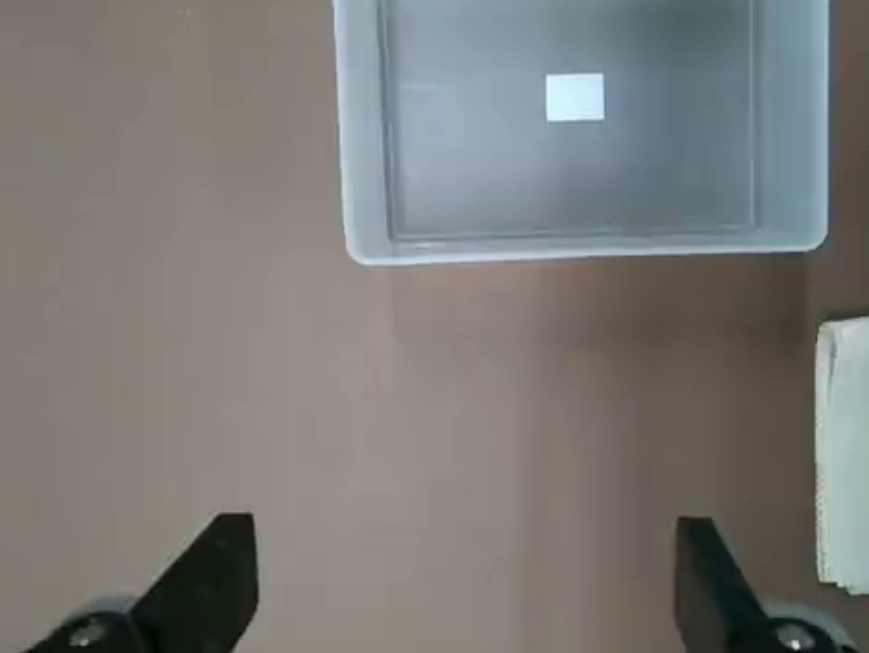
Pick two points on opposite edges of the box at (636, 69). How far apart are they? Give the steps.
Physical size ≈ 32.6 cm
Edges: (336, 79), (829, 63)
Apparent size = √((829 − 336)² + (79 − 63)²) = 493 px
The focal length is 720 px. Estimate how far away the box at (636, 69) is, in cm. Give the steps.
Distance = focal length × physical size / apparent size = 720 × 32.6 / 493 = 47.6 cm
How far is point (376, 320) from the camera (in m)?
0.581
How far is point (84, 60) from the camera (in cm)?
56.1
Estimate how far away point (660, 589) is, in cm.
60.2
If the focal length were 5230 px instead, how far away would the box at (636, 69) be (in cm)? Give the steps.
Distance = focal length × physical size / apparent size = 5230 × 32.6 / 493 = 345.8 cm
